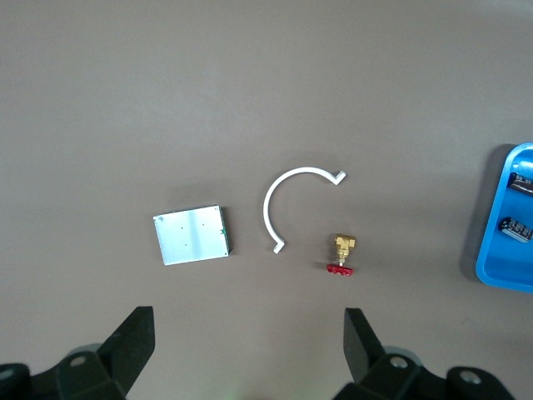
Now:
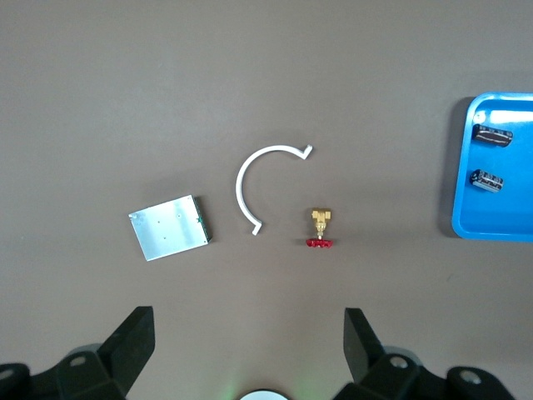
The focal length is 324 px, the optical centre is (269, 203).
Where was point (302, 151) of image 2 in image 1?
[335, 176]
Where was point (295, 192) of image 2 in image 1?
[321, 215]
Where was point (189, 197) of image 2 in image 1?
[216, 207]
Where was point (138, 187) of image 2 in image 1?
[166, 191]
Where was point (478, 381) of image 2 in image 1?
on the gripper
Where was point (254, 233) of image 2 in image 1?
[275, 251]
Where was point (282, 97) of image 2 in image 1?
[322, 120]
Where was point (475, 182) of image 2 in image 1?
[504, 230]
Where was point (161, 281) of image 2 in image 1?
[175, 286]
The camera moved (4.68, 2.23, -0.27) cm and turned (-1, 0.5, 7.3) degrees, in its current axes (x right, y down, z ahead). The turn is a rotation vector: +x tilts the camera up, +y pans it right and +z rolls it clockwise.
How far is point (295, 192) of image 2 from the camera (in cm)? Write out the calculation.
In image 1: (321, 215)
Lens distortion: small
Without the rotation = (321, 215) rotated by (1, -0.5, -7.3) degrees = (319, 203)
Shift in x = 319 - 295 = 24 px
Pixels from centre = 319 - 269 = 50 px
Depth = (focal length · move right - pixels from centre · move ahead) / shift = (324 · 4.68 - 50 · (-0.27)) / 24 = (1516.32 - (-13.5)) / 24 = 1529.82 / 24 = 63.7 cm
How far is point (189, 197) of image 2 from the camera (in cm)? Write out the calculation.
In image 1: (216, 207)
Lens distortion: small
Without the rotation = (216, 207) rotated by (1, -0.5, -7.3) degrees = (214, 208)
Shift in x = 214 - 189 = 25 px
Pixels from centre = 214 - 269 = -55 px
Depth = (focal length · move right - pixels from centre · move ahead) / shift = (324 · 4.68 - (-55) · (-0.27)) / 25 = (1516.32 - 14.85) / 25 = 1501.47 / 25 = 60.1 cm
